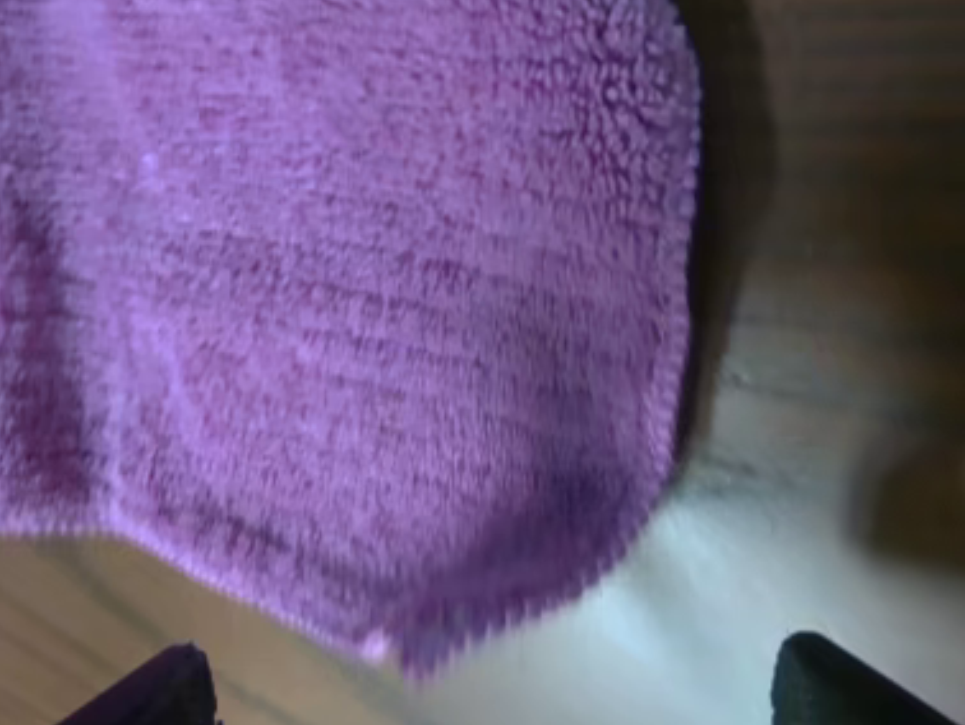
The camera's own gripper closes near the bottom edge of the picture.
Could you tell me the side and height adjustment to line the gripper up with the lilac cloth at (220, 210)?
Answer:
1.8 in to the left, 1.6 in up
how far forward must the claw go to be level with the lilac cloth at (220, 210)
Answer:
2.9 in
